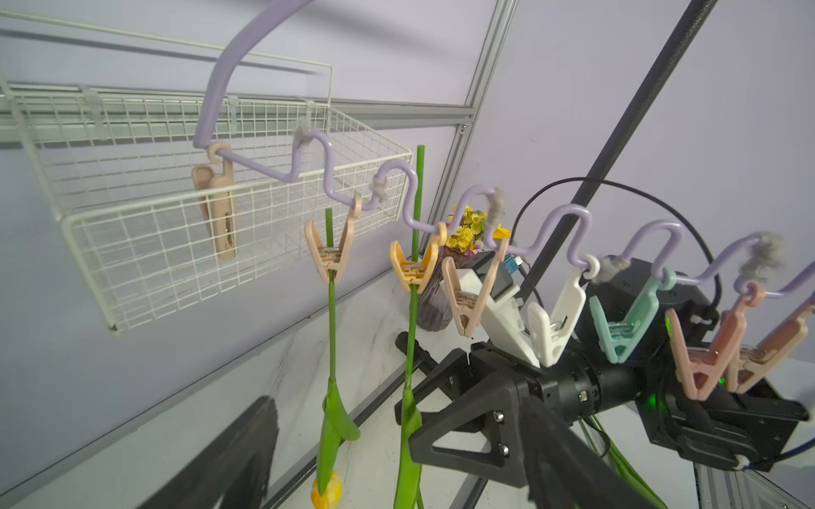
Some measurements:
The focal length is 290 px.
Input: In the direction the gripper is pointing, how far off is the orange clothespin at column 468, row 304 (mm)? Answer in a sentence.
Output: Counting only the direction the gripper points, the orange clothespin at column 468, row 304 is ahead of the jaw tips by 115 mm.
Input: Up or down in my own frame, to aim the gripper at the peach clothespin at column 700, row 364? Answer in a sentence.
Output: In the gripper's own frame, the vertical direction toward the peach clothespin at column 700, row 364 is down.
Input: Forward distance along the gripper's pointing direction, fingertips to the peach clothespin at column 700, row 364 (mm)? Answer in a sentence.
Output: The fingertips would draw even with the peach clothespin at column 700, row 364 after a forward move of 73 mm.
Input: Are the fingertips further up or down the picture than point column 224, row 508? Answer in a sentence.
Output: The fingertips are further up in the picture.
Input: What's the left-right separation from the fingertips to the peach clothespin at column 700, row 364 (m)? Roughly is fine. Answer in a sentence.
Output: The side offset from the fingertips to the peach clothespin at column 700, row 364 works out to 0.20 m right.
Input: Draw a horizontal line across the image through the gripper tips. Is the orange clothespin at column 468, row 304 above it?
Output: Yes.
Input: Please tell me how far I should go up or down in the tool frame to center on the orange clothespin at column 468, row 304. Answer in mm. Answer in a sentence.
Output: The gripper's vertical error to the orange clothespin at column 468, row 304, expressed in its own frame, is 45 mm down.
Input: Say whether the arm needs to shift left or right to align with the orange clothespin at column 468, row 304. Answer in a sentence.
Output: To center on the orange clothespin at column 468, row 304, the arm must translate right.
